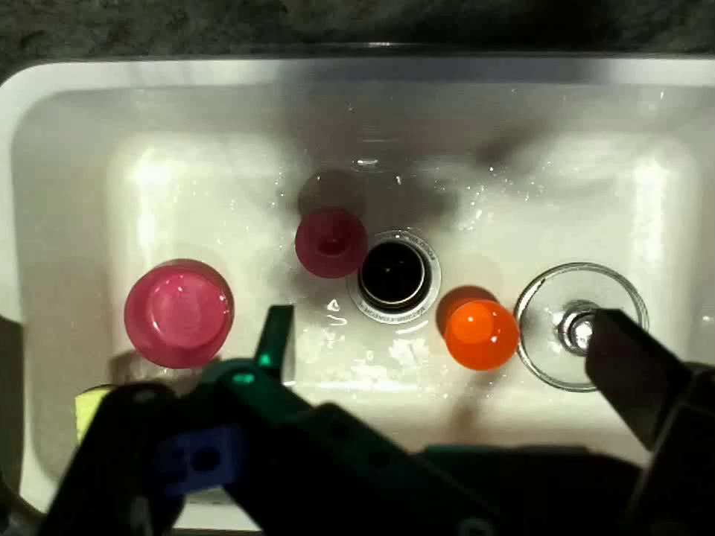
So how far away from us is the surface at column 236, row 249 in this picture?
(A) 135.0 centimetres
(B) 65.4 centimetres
(B)

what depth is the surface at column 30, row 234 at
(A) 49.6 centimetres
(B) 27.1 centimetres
(A)

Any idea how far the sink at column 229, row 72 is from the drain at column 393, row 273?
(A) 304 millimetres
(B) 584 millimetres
(A)

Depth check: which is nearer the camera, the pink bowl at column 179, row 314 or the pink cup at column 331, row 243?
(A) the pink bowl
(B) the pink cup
(B)

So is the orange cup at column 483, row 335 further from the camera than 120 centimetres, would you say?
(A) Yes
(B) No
(B)

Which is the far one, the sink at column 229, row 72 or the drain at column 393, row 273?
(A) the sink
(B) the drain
(B)

